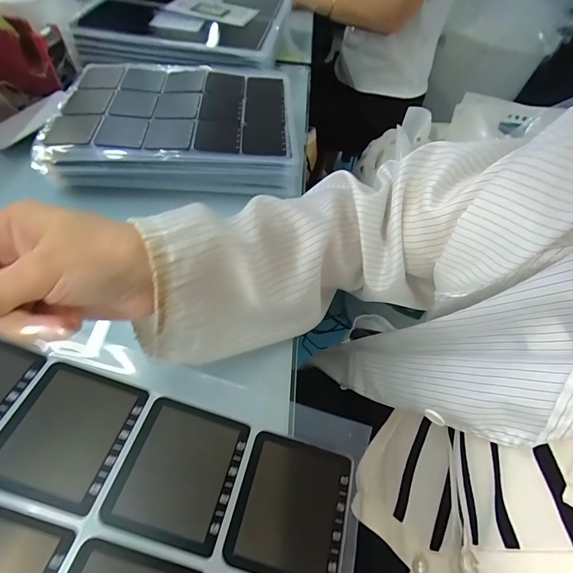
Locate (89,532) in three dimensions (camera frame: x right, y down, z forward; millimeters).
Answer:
(-78, 97, 141)

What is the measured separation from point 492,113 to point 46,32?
3.153 feet

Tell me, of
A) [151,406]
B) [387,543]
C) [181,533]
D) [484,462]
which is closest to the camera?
[181,533]

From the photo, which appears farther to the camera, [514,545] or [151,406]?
[514,545]

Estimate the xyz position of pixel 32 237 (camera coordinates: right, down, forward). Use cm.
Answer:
(-13.2, -2.6, 18.5)

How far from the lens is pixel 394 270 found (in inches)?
11.83

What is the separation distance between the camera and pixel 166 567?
0.463 ft

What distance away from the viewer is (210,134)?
43.4 centimetres

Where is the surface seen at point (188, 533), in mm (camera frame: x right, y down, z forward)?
(-41, 103, 149)

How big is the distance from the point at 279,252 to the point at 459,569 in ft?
0.89

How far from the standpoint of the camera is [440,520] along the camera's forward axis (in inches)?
11.69

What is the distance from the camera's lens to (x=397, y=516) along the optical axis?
0.31 meters

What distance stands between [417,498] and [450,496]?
0.03 m

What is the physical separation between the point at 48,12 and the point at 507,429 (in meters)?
0.78

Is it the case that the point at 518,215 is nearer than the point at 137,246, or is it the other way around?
the point at 137,246

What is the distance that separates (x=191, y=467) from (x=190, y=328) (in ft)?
0.30

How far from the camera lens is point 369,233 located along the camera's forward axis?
0.30 meters

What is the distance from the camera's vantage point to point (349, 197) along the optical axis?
31.2 centimetres

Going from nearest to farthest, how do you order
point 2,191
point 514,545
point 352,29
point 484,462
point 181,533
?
point 181,533 < point 514,545 < point 484,462 < point 2,191 < point 352,29

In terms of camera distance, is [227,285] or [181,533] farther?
[227,285]

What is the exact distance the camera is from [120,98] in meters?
0.45

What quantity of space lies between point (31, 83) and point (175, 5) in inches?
11.08

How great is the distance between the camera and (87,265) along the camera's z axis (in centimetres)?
17.9
